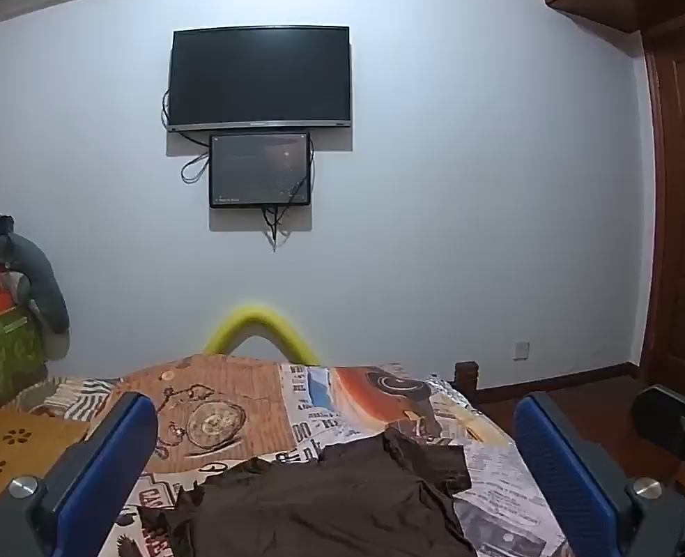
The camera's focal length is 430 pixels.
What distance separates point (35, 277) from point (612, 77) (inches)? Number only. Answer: 117.7
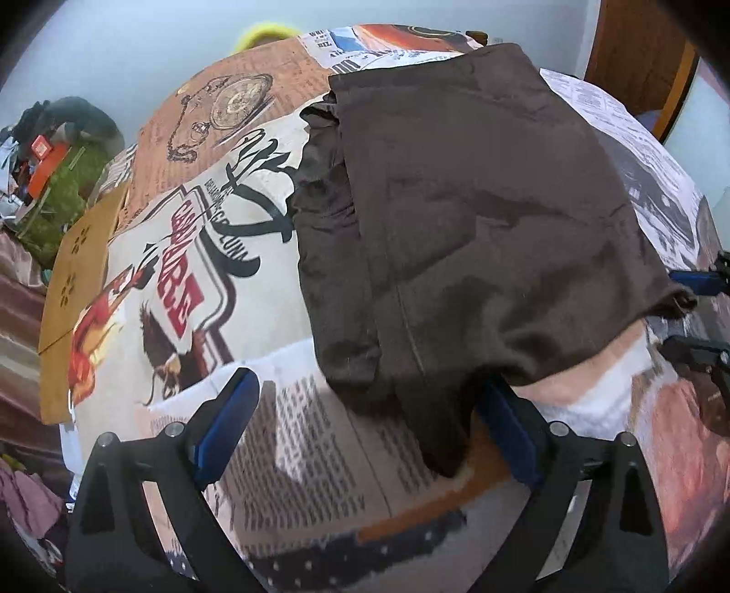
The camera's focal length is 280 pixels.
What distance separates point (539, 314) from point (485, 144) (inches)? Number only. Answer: 4.9
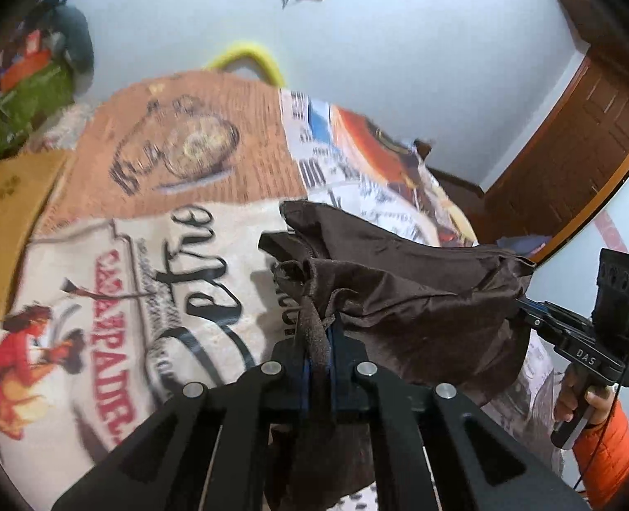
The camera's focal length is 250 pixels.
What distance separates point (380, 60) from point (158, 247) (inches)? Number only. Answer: 53.5
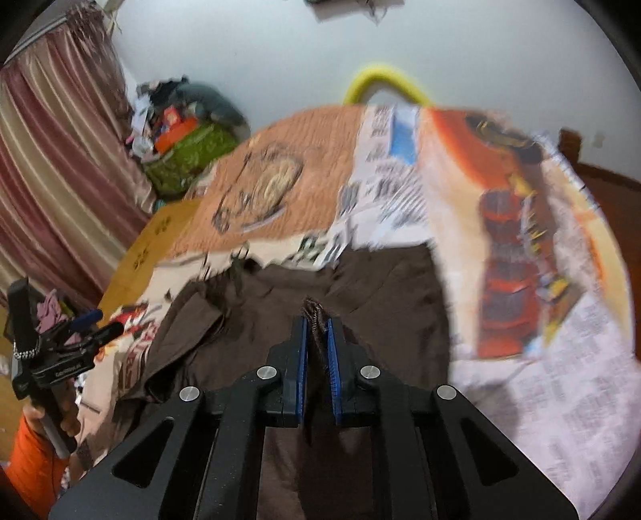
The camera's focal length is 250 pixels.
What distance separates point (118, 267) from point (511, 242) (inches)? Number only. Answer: 40.8
